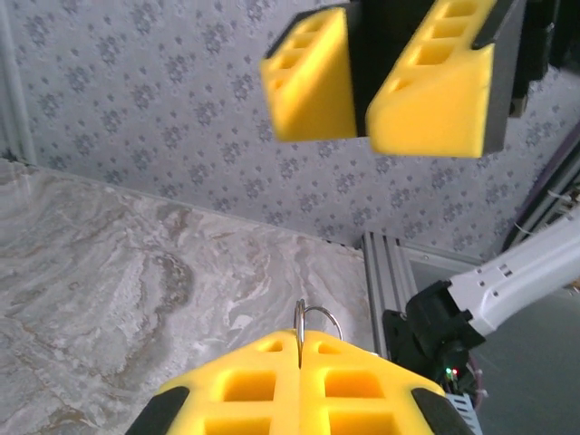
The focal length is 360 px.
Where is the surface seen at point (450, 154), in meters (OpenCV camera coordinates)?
(0.049, -0.020, 0.112)

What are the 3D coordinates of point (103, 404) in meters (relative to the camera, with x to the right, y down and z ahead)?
(-0.206, 0.201, 0.379)

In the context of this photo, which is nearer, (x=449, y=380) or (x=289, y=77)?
(x=289, y=77)

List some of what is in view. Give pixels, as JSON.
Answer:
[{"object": "thin metal ring", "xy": [301, 321]}]

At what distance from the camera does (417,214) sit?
0.74 meters

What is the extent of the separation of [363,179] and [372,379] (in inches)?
25.64

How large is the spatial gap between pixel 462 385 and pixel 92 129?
0.78 m

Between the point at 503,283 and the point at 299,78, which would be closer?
the point at 299,78

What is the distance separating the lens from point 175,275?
541 millimetres

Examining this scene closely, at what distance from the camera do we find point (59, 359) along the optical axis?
404 mm

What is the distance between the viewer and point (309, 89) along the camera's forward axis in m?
0.14

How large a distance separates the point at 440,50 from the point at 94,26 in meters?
0.65

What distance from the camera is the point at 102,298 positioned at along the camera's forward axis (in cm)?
47.9

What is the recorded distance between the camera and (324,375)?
0.07 m

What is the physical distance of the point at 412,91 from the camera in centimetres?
10.0

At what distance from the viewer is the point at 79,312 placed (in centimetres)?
45.5

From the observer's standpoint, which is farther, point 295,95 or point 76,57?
point 76,57

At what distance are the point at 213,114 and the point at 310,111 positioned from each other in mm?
551
